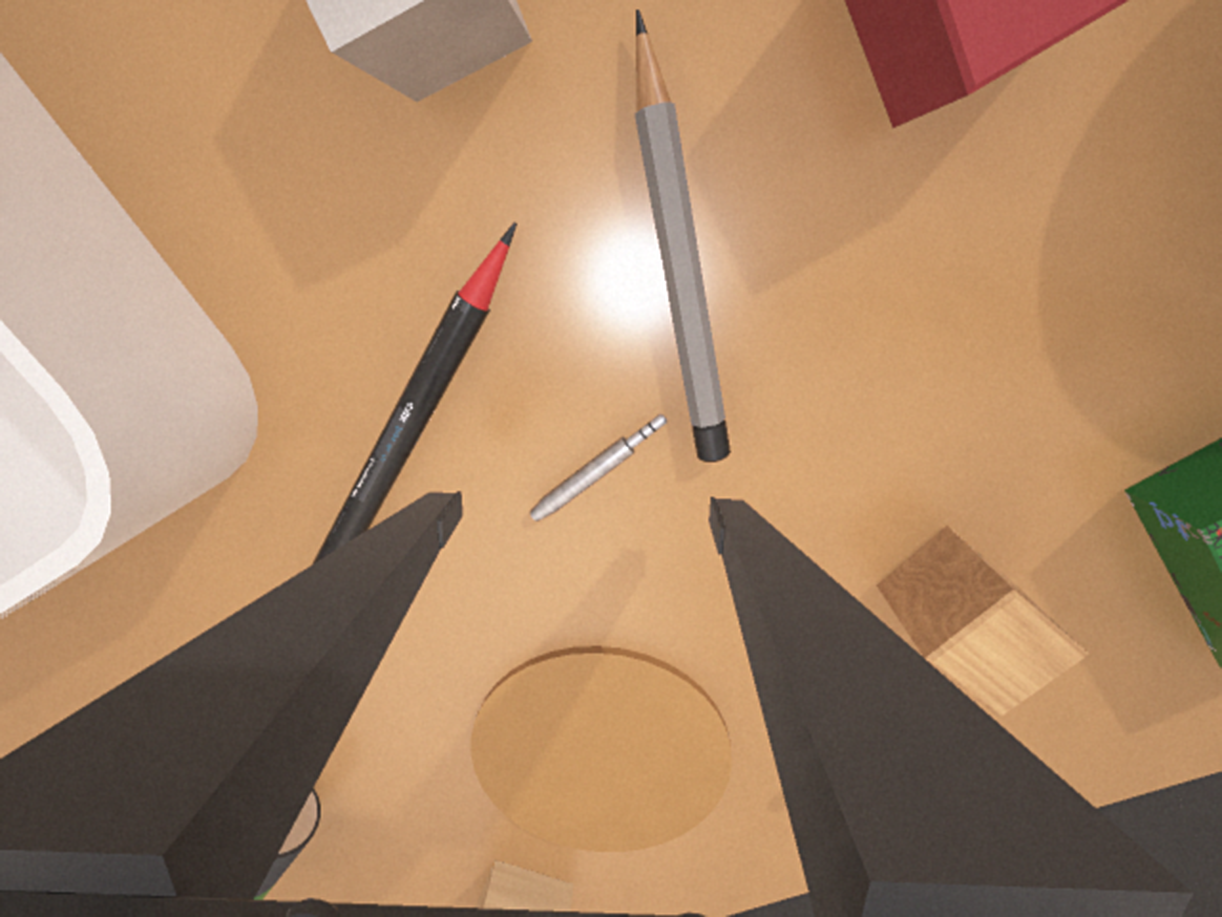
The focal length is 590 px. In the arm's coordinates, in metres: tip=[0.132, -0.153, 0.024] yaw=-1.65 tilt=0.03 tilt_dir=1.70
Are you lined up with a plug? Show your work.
Plug: at (594, 470)
Going straight down, the gripper lands at: (592, 474)
Gap right in the picture ≈ 0.001 m
Gap up in the picture ≈ 0.001 m
Picture right, in the arm's axes = (cos(yaw), sin(yaw)) = (cos(-1.65), sin(-1.65)) = (-0.079, -0.997)
Picture up, in the arm's axes = (-sin(yaw), cos(yaw)) = (0.997, -0.079)
Move = gap right × picture right + gap up × picture up = 0.001 × (-0.079, -0.997) + 0.001 × (0.997, -0.079) = (0.001, -0.001) m
Goal = tip + move = (0.132, -0.153) + (0.001, -0.001) = (0.133, -0.154) m
Length of the move = √(0.001² + (-0.001)²) = 0.001 m
Lined up (within 0.02 m)? 0.001 < 0.02, so yes
